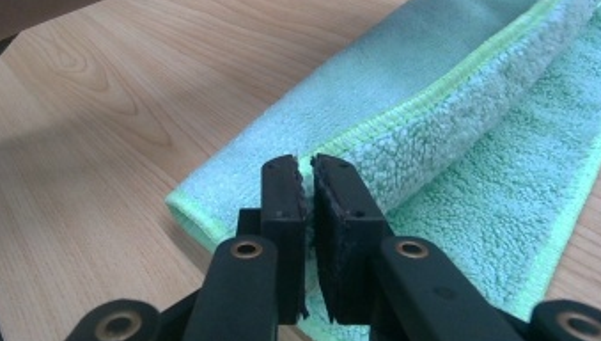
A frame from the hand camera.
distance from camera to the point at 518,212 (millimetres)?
approximately 150 millimeters
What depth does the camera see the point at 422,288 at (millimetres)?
approximately 62 millimeters
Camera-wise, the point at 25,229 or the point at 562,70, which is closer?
the point at 25,229
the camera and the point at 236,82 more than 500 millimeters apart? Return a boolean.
false
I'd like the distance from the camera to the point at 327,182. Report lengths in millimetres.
approximately 92 millimeters
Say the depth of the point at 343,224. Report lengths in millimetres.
approximately 76 millimeters
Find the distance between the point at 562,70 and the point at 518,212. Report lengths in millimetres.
approximately 96 millimeters
